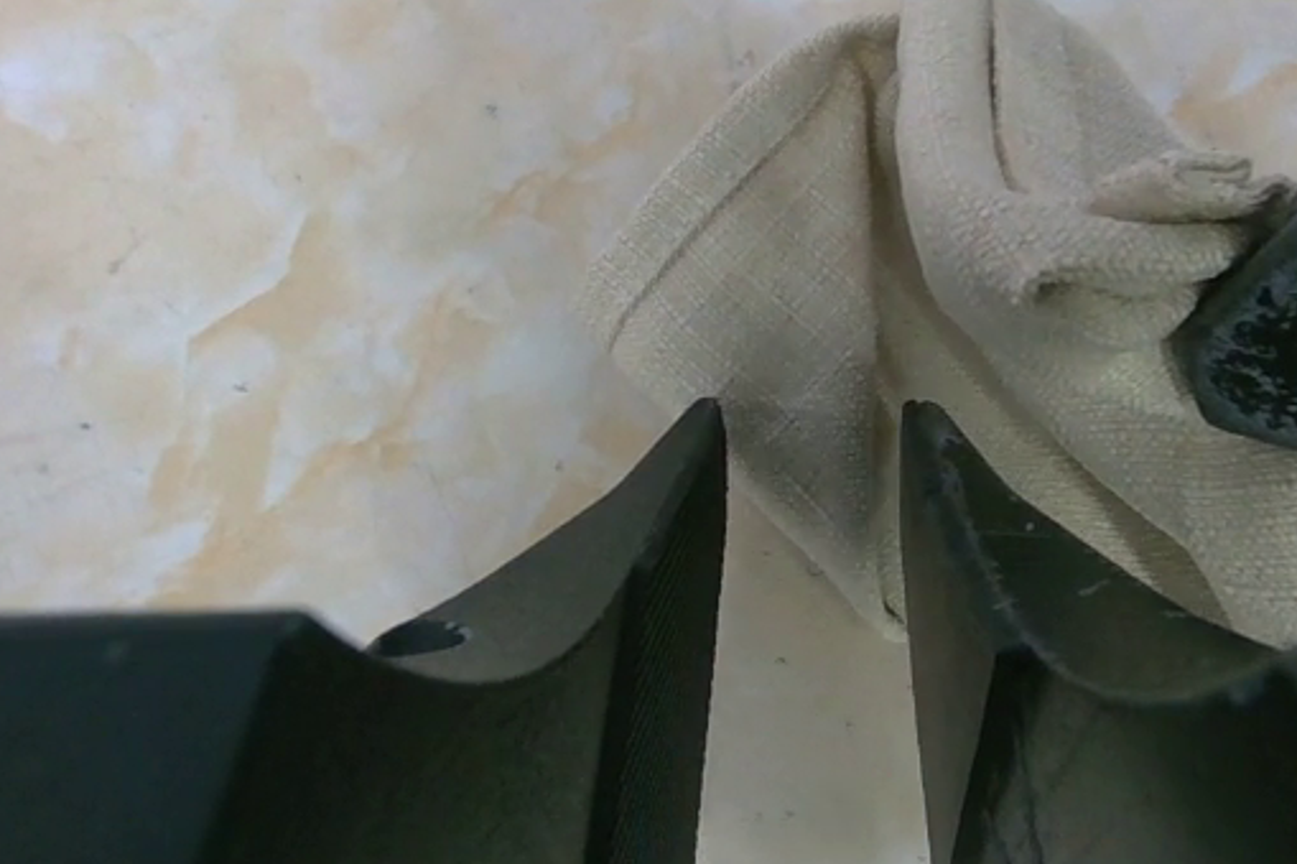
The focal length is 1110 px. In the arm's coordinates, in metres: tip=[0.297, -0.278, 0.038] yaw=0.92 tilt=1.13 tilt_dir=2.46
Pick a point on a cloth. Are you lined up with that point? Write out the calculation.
Cloth: at (941, 230)
Where the gripper would land, going straight down: (811, 435)
Offset right in the picture ≈ 0.013 m
Offset up in the picture ≈ 0.019 m
Picture right, in the arm's axes = (cos(yaw), sin(yaw)) = (cos(0.92), sin(0.92)) = (0.606, 0.796)
Picture up, in the arm's axes = (-sin(yaw), cos(yaw)) = (-0.796, 0.606)
Move = offset right * picture right + offset up * picture up = 0.013 * (0.606, 0.796) + 0.019 * (-0.796, 0.606) = (-0.007, 0.022) m
New position = tip + move = (0.297, -0.278) + (-0.007, 0.022) = (0.290, -0.256) m
Distance to move = sqrt((-0.007)^2 + 0.022^2) = 0.023 m
Lined up (within 0.02 m)? 0.023 >= 0.02, so no
